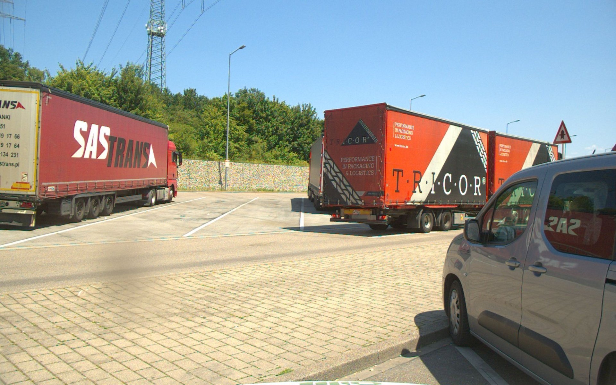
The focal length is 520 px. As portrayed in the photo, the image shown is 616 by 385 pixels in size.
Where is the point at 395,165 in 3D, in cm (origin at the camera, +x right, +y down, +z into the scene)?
(268, -75, 1681)

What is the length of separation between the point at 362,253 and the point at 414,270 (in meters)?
1.95

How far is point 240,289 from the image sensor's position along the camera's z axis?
704cm

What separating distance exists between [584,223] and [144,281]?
18.5ft

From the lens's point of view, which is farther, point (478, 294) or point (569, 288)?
point (478, 294)

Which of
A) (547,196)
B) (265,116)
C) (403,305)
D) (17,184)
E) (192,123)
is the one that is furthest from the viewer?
(265,116)

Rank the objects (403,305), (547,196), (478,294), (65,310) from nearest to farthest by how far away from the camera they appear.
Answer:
(547,196) < (478,294) < (65,310) < (403,305)

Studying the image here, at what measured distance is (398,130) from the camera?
16925mm

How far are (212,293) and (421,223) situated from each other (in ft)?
41.6

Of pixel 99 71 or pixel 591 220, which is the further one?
pixel 99 71

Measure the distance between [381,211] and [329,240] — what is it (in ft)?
9.10

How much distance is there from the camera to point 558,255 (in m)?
3.45

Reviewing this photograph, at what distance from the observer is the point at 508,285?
411 centimetres

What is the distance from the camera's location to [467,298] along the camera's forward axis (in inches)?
202

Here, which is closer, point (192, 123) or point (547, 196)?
point (547, 196)

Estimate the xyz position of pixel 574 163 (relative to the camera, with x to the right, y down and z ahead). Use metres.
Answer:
(1.76, -0.16, 3.49)

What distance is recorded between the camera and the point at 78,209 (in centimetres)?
1746

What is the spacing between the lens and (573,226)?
363cm

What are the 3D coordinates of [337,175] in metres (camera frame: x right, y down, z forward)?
(0.81, -0.42, 17.23)

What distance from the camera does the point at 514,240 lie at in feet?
14.4

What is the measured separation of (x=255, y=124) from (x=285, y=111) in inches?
162

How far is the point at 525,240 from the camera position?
13.4 ft

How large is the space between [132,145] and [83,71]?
963 inches
